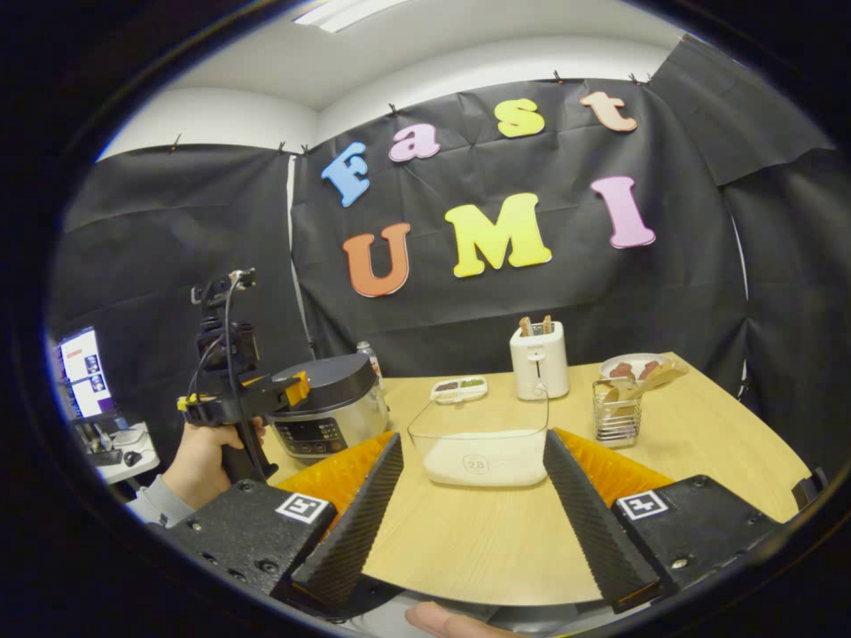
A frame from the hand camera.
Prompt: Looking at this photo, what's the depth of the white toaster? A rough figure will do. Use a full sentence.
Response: By my estimate, the white toaster is 621 mm from the camera.

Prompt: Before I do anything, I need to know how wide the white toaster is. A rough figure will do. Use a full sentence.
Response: For the white toaster, the width is 126 mm.

